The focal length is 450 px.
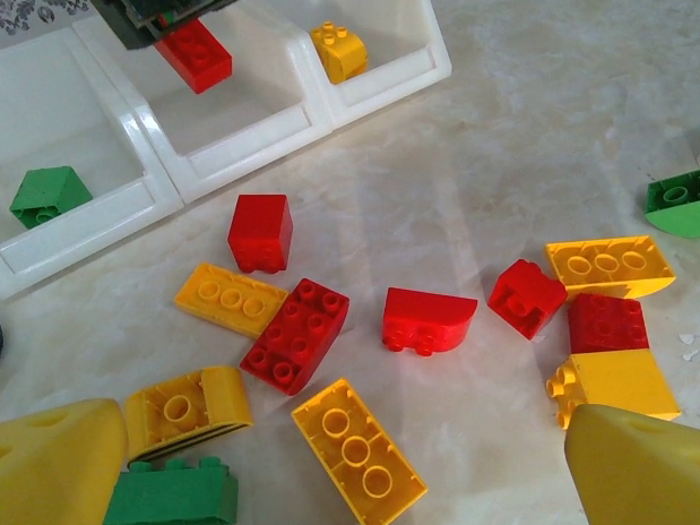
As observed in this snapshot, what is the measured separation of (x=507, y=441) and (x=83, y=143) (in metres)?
0.394

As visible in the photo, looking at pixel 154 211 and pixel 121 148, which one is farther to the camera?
pixel 121 148

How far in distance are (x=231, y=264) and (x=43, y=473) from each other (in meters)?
0.229

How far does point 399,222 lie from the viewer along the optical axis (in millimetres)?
310

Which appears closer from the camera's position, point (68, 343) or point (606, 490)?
point (606, 490)

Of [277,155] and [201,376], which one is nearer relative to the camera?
[201,376]

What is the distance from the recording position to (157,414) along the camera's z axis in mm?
220

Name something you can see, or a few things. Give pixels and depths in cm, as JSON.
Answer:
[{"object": "yellow brick", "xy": [357, 452], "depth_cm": 20.5}]

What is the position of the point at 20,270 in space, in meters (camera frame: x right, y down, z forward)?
(-0.193, 0.005, 0.255)

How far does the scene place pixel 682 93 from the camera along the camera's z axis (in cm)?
38.2

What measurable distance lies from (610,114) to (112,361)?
41.4 centimetres

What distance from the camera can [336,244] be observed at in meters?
0.301

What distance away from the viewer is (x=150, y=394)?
8.75 inches

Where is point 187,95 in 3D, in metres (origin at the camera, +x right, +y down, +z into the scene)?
(-0.152, -0.156, 0.410)

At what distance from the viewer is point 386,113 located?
15.06 inches

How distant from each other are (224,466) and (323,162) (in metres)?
0.230

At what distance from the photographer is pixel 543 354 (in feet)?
0.815

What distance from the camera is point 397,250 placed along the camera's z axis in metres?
0.296
